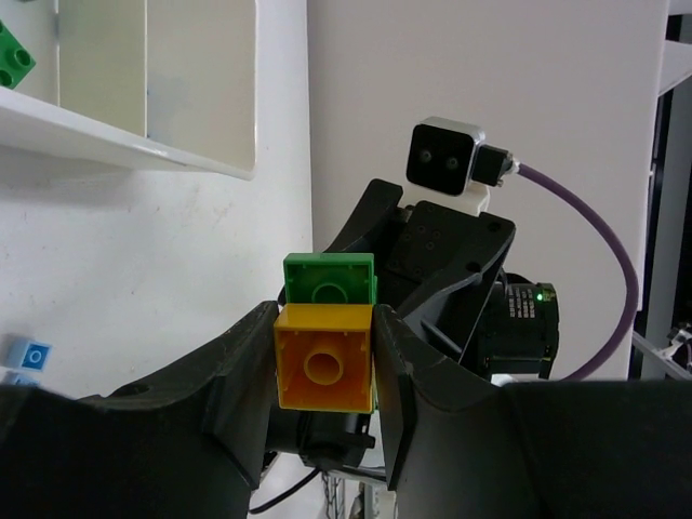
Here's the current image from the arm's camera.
What is the true 3D distance from the yellow lego near (324, 377) to the green lego near (330, 281)?
Answer: 1.3 inches.
What's the camera-distance offset of the point at (187, 315) beyond the yellow lego near (324, 377)?
Answer: 10.1 inches.
Please compare the green lego near (330, 281) and the point at (373, 116) and say which is nearer to the camera.
Answer: The green lego near (330, 281).
Please report the distance between the lens and the point at (78, 110).
Answer: 9.7 inches.
